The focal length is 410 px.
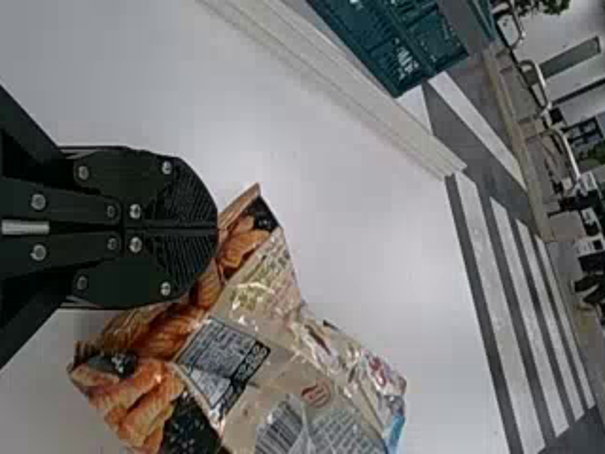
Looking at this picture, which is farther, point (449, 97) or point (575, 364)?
point (575, 364)

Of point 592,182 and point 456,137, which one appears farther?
point 592,182

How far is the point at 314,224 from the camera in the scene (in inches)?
14.33

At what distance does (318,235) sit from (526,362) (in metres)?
3.59

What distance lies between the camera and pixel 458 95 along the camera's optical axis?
439.3 centimetres

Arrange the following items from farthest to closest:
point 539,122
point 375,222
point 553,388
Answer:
point 539,122
point 553,388
point 375,222

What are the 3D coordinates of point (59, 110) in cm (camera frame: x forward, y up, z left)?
(25.1, 6.7, 14.0)

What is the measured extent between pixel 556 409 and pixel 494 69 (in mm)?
5582

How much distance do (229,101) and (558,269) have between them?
682.2 cm

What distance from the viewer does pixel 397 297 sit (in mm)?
431

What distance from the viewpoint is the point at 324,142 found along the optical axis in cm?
42.1

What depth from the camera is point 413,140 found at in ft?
1.86

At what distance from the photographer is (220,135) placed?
323 mm

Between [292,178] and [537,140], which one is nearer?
[292,178]

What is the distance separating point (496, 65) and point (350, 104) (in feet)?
25.52

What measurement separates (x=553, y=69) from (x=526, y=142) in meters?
5.94

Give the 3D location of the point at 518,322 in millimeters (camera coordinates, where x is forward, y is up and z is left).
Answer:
(3408, -837, -1892)

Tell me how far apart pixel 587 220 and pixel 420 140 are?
8.89 meters

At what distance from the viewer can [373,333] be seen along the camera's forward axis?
37.7cm

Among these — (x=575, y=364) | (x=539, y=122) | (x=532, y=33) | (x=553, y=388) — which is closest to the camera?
(x=553, y=388)

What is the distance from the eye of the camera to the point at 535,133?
22.647 feet

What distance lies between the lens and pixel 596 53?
1000.2cm

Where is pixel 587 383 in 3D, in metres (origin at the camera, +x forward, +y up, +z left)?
(4.911, -2.017, -3.661)
